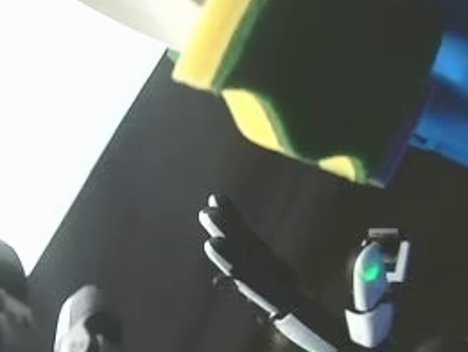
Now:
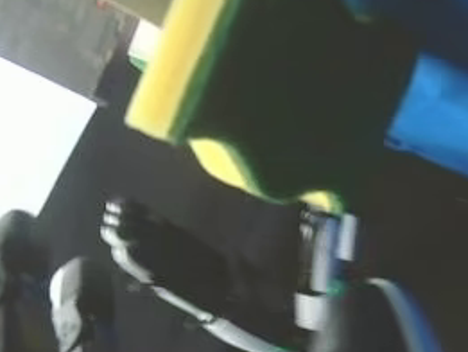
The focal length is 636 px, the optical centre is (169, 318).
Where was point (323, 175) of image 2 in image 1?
[351, 138]
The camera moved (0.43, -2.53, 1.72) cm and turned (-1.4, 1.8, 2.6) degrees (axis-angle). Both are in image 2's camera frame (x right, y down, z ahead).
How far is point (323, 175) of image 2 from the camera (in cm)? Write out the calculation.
Match in image 1: (351, 138)
Lens distortion: small
With the camera's turn undone = (351, 138) rotated by (1.4, -1.8, -2.6) degrees = (322, 115)
Shift in y = 115 - 175 = -60 px
Pixels from centre = 115 - 318 = -203 px
Depth = (focal length * move down - pixels from centre * move ahead) / shift = (636 * (-2.53) - (-203) * 1.72) / (-60) = (-1609.08 - (-349.16)) / (-60) = -1259.92 / (-60) = 21.0 cm
